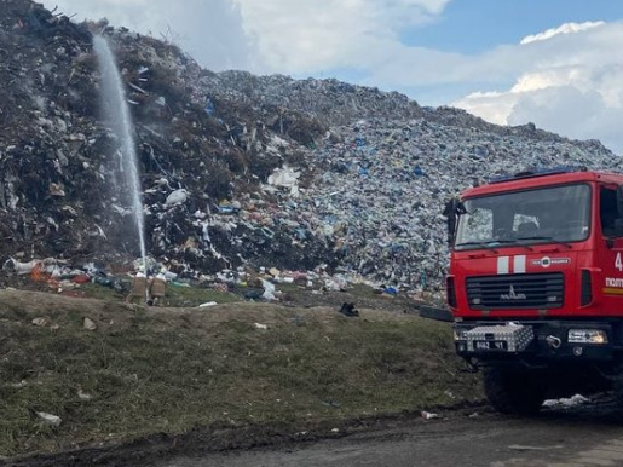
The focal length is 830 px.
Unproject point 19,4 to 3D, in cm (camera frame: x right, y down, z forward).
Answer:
(-804, -632, 2301)

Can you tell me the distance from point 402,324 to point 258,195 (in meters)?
10.1

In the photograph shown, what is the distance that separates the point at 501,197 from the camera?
9.03 metres

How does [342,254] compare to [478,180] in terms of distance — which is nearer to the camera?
[342,254]

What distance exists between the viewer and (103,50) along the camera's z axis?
2388 centimetres

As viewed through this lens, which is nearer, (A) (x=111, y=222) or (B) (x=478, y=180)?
(A) (x=111, y=222)

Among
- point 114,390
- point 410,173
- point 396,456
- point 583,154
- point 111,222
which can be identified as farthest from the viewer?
point 583,154

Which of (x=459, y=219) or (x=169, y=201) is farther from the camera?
(x=169, y=201)

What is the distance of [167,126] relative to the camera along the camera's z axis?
70.7 feet

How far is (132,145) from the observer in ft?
64.9

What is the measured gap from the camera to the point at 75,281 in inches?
549

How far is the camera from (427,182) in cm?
2443

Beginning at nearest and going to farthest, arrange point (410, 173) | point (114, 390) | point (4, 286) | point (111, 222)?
1. point (114, 390)
2. point (4, 286)
3. point (111, 222)
4. point (410, 173)

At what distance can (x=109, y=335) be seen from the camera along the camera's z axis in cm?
922

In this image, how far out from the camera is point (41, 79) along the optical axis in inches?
809

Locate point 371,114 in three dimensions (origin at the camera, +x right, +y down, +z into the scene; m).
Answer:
(2.37, -4.66, 32.48)

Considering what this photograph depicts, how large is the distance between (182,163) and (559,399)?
12035mm

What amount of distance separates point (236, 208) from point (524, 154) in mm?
13071

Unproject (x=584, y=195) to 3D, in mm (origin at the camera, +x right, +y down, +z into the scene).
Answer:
(2790, -389, 8448)

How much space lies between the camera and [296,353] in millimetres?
10088

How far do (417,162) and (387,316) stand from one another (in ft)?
46.8

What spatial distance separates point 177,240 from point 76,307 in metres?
7.76

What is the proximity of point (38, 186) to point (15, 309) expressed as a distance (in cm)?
835
